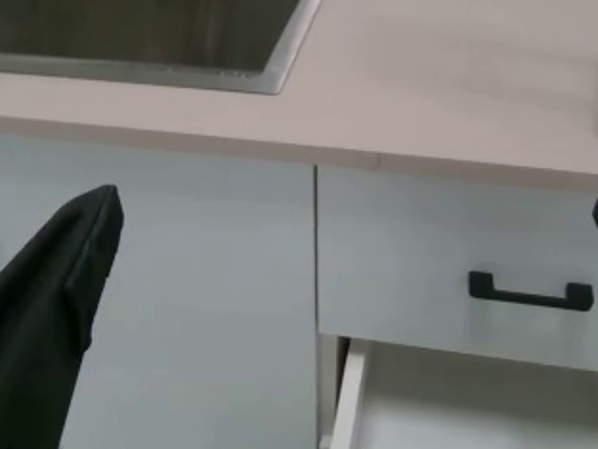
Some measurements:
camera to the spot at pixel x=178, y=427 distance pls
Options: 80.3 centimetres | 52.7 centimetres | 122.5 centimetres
80.3 centimetres
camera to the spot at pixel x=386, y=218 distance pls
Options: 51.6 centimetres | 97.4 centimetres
51.6 centimetres
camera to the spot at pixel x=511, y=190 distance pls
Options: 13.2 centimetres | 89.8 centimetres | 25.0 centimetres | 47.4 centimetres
47.4 centimetres
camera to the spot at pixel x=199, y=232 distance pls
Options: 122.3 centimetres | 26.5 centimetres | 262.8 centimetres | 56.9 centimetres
56.9 centimetres
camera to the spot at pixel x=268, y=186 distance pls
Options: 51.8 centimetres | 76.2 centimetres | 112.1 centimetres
51.8 centimetres
